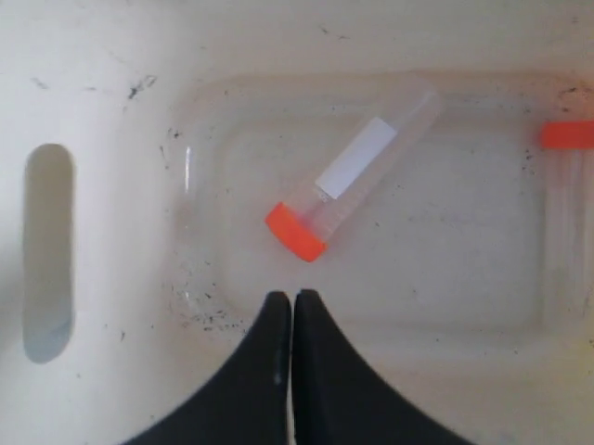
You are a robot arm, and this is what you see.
Operator: the point at (139, 163) or the point at (376, 30) nearer to camera
Robot: the point at (376, 30)
Operator: Which one is farther, camera-wise: the point at (345, 136) or the point at (566, 23)?
Robot: the point at (345, 136)
Operator: Please estimate how far the point at (345, 136) lies from the point at (566, 23). Answer in centimetres.
Robot: approximately 11.2 cm
Operator: Compute the norm of the vector from the point at (376, 30) to the point at (139, 163). Answer in centimetres.
Robot: approximately 12.2 cm
Operator: i need the depth for the point at (352, 126)
Answer in centimetres.
Robot: approximately 24.4 cm
Operator: What's the range from the camera to the point at (360, 399) in centimetres?
Robot: approximately 7.1 cm
